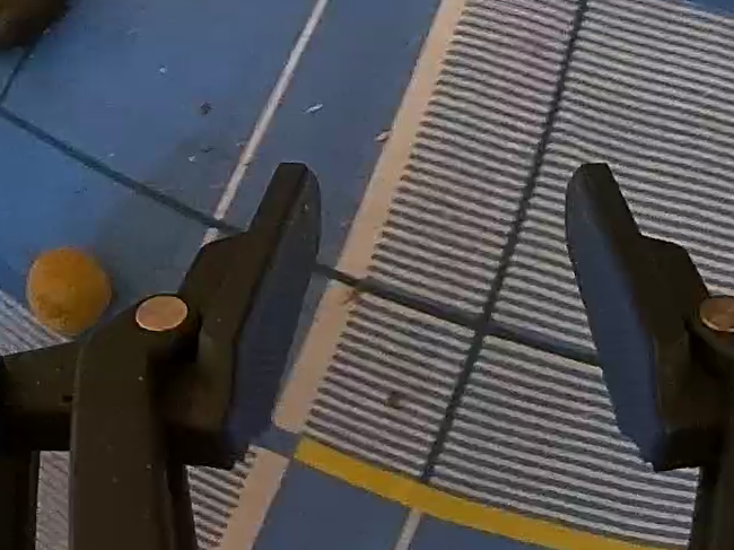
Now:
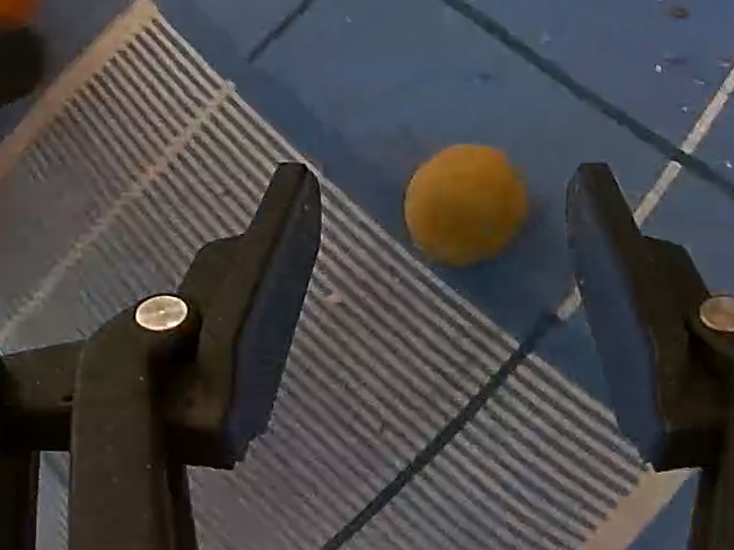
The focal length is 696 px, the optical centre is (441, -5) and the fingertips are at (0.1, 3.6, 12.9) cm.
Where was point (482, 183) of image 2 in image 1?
[73, 275]
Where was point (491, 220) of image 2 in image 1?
[85, 301]
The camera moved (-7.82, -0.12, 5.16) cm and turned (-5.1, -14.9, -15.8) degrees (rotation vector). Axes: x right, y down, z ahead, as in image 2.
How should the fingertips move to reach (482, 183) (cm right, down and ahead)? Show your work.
In image 1: (73, 275)
Lens distortion: too large to triangulate
Depth by eye ≈ 12.8 cm
Right of the camera = (x - centre x) · depth / focal length = (482 - 441) · 12.8 / 696 = 0.8 cm
Down from the camera = (y - centre y) · depth / focal length = (183 - (-5)) · 12.8 / 696 = 3.5 cm
Offset = (right, down, depth) - fingertips = (0.8, 3.5, 12.8) - (0.1, 3.6, 12.9) = (0.7, -0.1, -0.1) cm
If I closed now, would that point be between the fingertips? yes
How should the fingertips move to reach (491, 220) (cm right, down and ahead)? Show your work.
In image 1: (85, 301)
Lens distortion: too large to triangulate
Depth by eye ≈ 12.6 cm
Right of the camera = (x - centre x) · depth / focal length = (491 - 441) · 12.6 / 696 = 0.9 cm
Down from the camera = (y - centre y) · depth / focal length = (220 - (-5)) · 12.6 / 696 = 4.1 cm
Offset = (right, down, depth) - fingertips = (0.9, 4.1, 12.6) - (0.1, 3.6, 12.9) = (0.8, 0.5, -0.3) cm
If I closed now, would that point be between the fingertips? yes
